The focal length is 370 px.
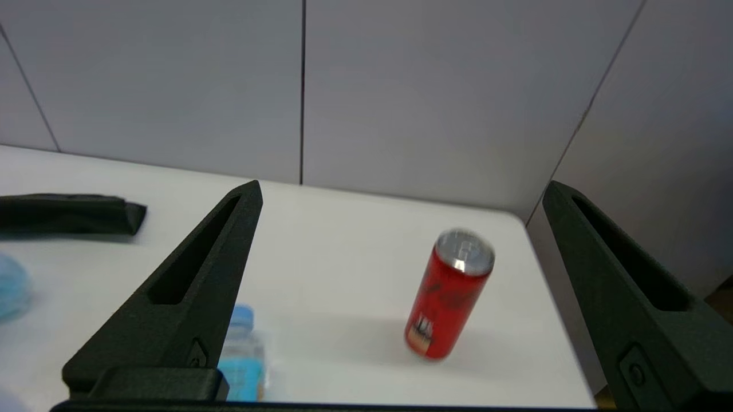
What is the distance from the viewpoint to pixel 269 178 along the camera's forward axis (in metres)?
0.668

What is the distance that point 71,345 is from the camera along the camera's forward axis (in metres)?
0.406

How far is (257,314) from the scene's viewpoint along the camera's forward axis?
0.467 m

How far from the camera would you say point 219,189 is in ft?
2.135
